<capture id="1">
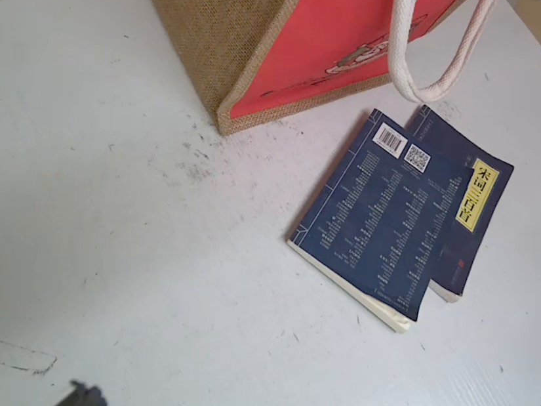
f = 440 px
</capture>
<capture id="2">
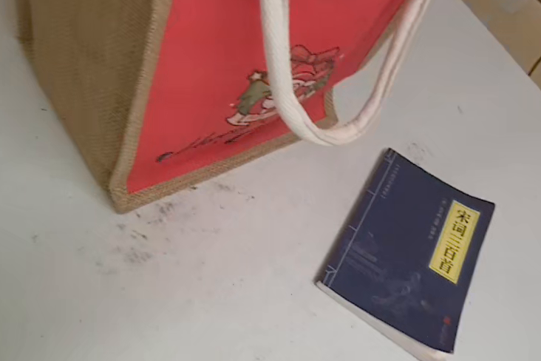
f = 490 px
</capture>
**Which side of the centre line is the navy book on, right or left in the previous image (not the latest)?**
right

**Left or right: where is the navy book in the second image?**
right

